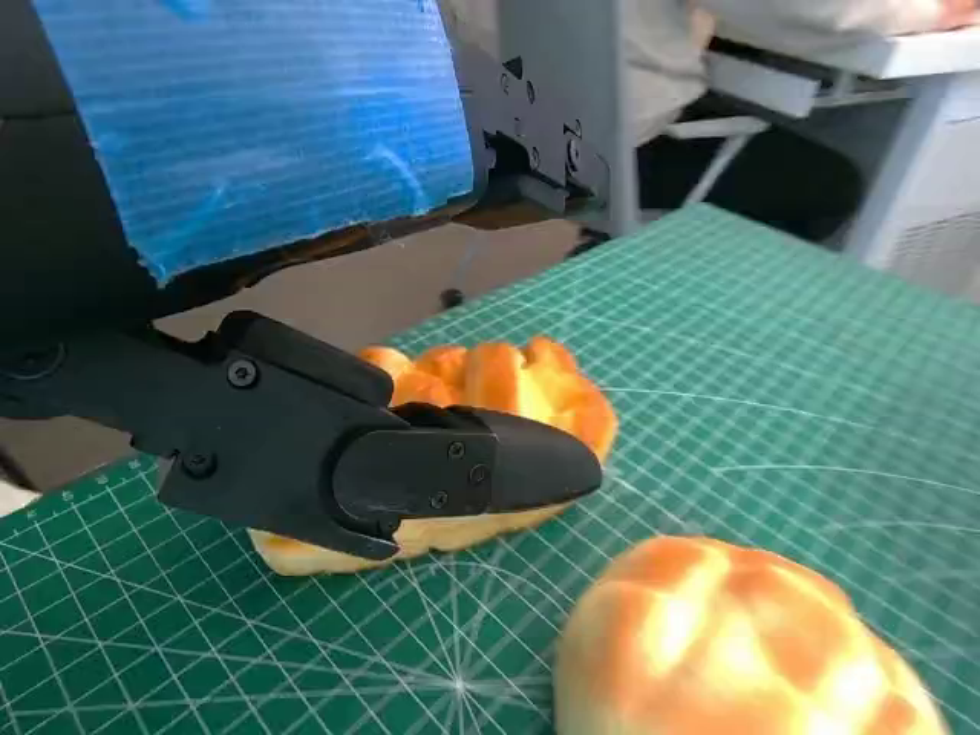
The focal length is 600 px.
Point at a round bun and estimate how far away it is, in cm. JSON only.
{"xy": [699, 636], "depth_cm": 10.8}
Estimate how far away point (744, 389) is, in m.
0.235
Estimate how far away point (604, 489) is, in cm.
19.2
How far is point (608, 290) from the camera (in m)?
0.288
